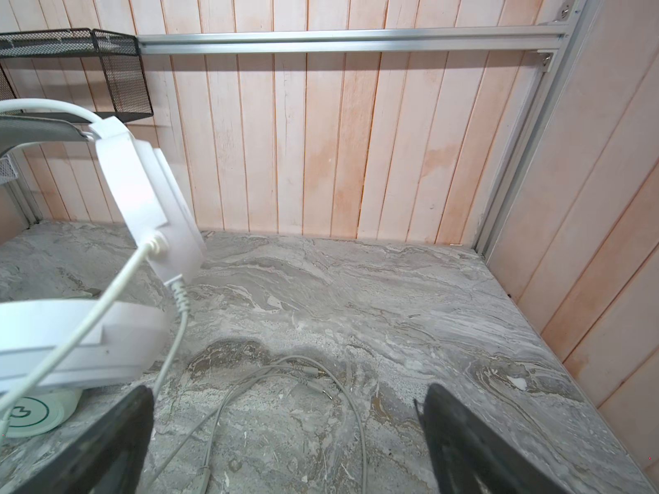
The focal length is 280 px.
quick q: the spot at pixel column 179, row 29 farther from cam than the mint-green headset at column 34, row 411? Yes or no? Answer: Yes
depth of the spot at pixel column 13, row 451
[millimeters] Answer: The depth is 261 millimeters.
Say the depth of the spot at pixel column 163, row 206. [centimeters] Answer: I'd say 16.7 centimeters.
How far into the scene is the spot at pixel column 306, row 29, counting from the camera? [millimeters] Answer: Roughly 513 millimeters.
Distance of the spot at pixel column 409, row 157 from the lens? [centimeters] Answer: It's about 62.8 centimeters away.
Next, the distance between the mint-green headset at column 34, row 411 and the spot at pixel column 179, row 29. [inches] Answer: The distance is about 24.6 inches.
